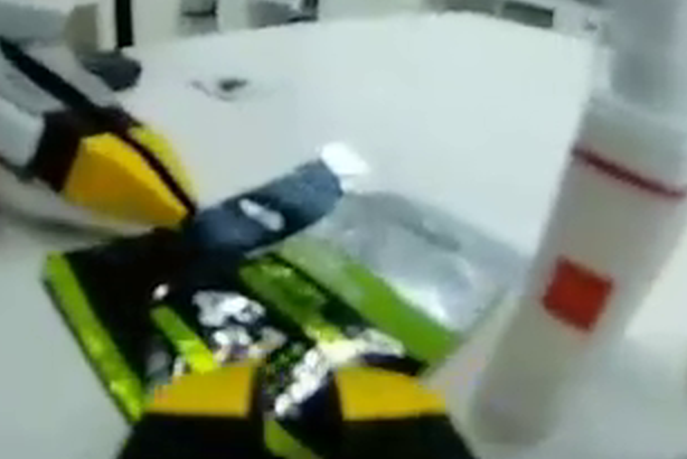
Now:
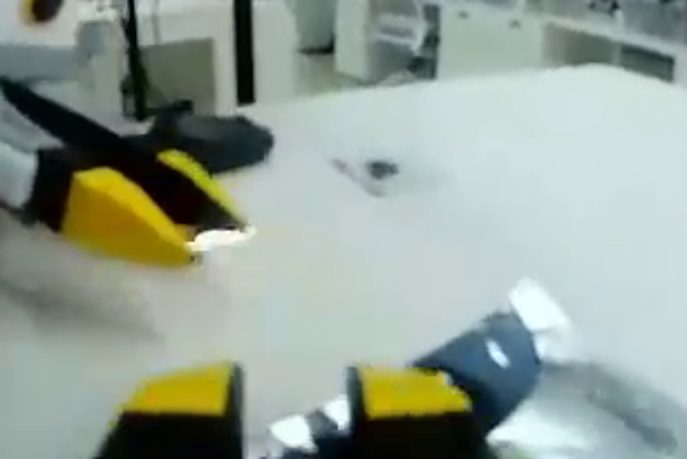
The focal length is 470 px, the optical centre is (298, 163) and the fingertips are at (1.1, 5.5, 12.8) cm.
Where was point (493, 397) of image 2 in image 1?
[300, 213]
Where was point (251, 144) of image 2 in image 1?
[123, 73]
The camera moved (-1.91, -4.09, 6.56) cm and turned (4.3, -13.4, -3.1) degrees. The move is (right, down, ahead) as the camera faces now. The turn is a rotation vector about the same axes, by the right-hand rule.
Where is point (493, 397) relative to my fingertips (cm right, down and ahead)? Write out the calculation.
In image 1: (300, 213)
Lens distortion: too large to triangulate
Depth by eye ≈ 13.6 cm
Right of the camera ≈ 6.7 cm
Down from the camera ≈ 8.0 cm
Offset = (right, down, depth) - fingertips = (6.7, 8.0, 13.6) - (1.1, 5.5, 12.8) = (5.6, 2.5, 0.8) cm
If I closed now, would that point be between the fingertips? no
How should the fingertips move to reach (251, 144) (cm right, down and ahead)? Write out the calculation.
In image 1: (123, 73)
Lens distortion: too large to triangulate
Depth by eye ≈ 32.4 cm
Right of the camera = (x - centre x) × depth / focal length = (251 - 298) × 32.4 / 470 = -3.2 cm
Down from the camera = (y - centre y) × depth / focal length = (144 - 163) × 32.4 / 470 = -1.3 cm
Offset = (right, down, depth) - fingertips = (-3.2, -1.3, 32.4) - (1.1, 5.5, 12.8) = (-4.3, -6.8, 19.6) cm
If I closed now, would that point be between the fingertips? no
